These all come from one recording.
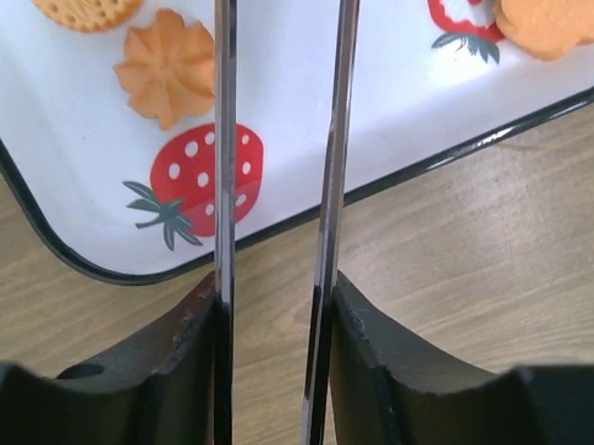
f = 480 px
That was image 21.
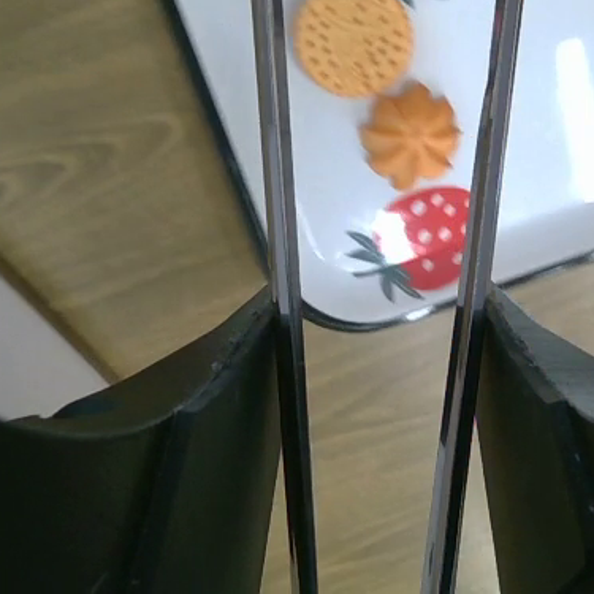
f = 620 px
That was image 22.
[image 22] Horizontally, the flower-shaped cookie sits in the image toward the right.
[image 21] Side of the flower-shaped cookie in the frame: left.
